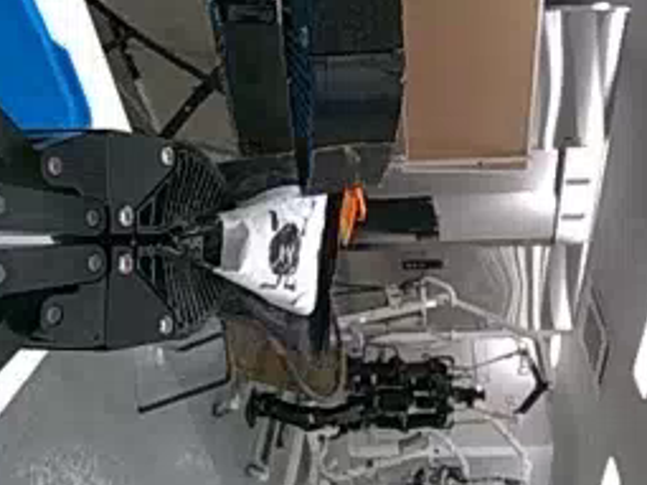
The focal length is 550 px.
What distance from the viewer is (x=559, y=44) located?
356.9cm

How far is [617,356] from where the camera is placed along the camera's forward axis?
14.668ft

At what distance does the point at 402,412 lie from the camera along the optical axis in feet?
10.351

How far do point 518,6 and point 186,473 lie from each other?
3.055m

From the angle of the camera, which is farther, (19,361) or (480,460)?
(480,460)

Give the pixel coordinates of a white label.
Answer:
(280, 252)

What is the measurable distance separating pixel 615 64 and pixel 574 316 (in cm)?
240.6

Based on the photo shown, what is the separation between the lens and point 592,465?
5.184 metres

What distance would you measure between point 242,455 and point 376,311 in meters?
1.170

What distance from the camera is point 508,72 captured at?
3.347 meters

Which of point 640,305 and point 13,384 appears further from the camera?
point 640,305

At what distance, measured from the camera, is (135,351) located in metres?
2.247

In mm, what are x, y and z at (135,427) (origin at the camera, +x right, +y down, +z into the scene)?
(-701, 706, 2231)

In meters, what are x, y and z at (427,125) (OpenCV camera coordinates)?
(0.706, -0.788, 3.642)

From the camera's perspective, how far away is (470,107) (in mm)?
3521

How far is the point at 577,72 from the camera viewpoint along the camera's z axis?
3661 millimetres

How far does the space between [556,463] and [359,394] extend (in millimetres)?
4529

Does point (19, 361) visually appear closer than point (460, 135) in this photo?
Yes
